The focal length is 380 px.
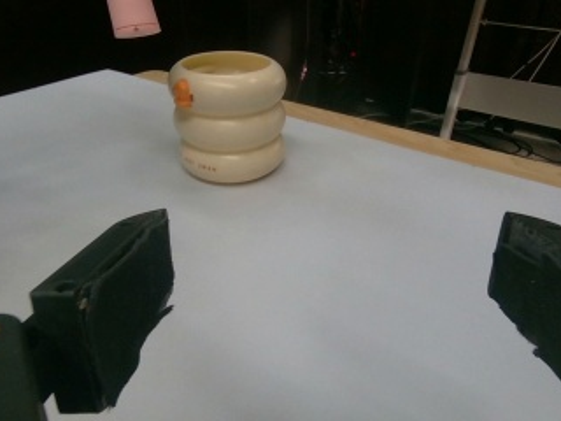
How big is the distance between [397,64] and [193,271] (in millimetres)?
1789

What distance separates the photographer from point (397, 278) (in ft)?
0.850

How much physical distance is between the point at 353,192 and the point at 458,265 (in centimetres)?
11.5

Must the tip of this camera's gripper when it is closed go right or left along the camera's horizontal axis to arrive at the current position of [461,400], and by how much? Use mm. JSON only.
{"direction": "right", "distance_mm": 79}

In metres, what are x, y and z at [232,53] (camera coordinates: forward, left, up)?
(0.364, 0.046, 0.150)

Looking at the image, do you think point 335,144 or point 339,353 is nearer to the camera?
point 339,353

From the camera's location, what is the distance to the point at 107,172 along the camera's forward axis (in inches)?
14.75

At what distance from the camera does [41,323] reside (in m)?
0.062

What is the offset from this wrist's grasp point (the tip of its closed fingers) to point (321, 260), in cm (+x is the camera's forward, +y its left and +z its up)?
(16.1, -1.7, -2.9)

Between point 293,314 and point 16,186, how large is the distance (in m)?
0.287

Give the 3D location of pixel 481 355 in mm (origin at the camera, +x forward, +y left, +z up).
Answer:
(209, -113, -81)

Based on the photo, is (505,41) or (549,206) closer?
(549,206)

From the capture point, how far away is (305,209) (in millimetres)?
325

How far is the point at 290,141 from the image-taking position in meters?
0.434

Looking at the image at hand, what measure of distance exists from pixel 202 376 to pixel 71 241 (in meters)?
0.159

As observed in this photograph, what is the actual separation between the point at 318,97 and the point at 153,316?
1809 millimetres

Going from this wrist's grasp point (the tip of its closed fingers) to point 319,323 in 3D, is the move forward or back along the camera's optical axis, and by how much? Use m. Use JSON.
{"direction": "forward", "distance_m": 0.116}

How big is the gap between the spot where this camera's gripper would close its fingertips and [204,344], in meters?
0.137

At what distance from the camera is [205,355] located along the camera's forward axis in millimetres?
211

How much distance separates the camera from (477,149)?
0.468 m

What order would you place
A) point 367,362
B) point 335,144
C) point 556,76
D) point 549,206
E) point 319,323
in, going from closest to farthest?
point 367,362 < point 319,323 < point 549,206 < point 335,144 < point 556,76

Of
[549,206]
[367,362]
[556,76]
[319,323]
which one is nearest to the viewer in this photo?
[367,362]

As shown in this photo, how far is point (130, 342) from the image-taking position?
73 millimetres

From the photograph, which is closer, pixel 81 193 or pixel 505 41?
pixel 81 193

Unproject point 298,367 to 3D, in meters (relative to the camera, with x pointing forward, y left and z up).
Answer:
(0.204, -0.010, -0.084)

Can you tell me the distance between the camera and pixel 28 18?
32.23 inches

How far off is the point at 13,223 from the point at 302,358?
254mm
